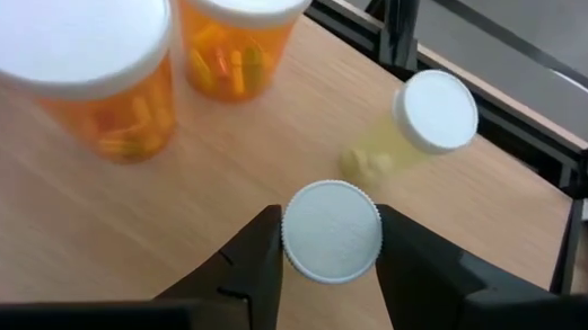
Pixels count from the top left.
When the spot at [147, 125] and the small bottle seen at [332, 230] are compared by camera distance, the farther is the spot at [147, 125].
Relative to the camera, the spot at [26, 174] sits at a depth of 135 mm.
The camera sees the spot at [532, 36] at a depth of 1486 mm.
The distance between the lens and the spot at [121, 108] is 95 mm.
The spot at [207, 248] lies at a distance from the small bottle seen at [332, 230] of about 67 mm.
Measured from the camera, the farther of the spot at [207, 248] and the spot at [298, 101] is the spot at [298, 101].
